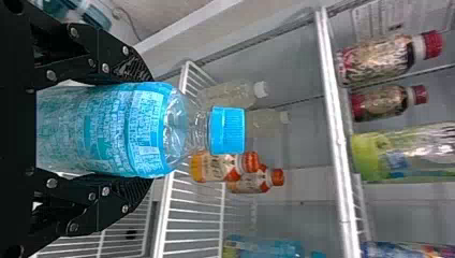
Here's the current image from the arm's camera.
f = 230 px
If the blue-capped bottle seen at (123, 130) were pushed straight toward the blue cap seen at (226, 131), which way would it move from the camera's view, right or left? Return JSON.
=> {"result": "right"}
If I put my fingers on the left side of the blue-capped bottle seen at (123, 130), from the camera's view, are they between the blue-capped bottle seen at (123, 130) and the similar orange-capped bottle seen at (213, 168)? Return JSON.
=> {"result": "no"}
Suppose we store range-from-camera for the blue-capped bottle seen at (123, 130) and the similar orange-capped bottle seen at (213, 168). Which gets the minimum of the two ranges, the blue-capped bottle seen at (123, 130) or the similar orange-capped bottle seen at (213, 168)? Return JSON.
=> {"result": "the blue-capped bottle"}
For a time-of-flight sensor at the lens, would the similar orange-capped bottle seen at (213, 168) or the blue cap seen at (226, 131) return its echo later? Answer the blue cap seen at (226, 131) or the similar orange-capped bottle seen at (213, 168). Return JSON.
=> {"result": "the similar orange-capped bottle"}
